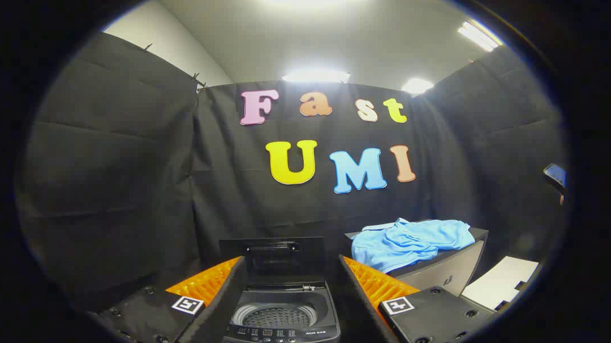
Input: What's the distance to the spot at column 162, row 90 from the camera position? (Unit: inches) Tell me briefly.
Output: About 27.7in from the camera.
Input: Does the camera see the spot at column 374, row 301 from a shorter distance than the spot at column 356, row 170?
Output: yep
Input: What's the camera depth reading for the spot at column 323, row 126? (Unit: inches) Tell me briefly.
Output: Depth: 48.8in.
